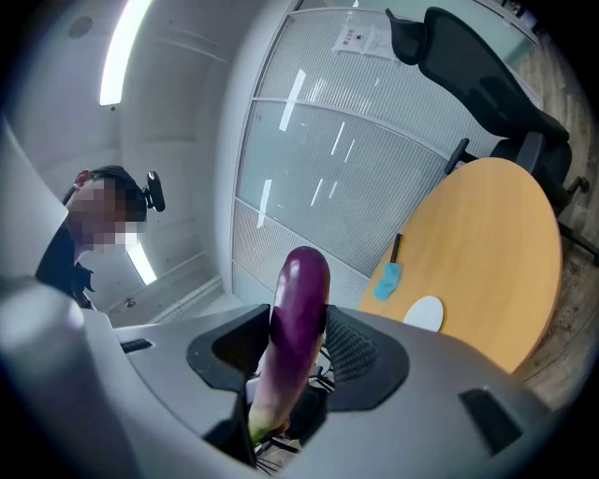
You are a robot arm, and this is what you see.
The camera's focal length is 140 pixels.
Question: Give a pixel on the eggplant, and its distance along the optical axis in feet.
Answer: x=294, y=327, 0.3 ft

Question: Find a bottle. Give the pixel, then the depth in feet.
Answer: There isn't a bottle in this view.

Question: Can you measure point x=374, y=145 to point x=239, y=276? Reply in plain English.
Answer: It's about 8.5 ft.

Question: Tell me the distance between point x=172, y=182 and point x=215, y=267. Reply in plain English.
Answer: Straight line: 6.0 ft.

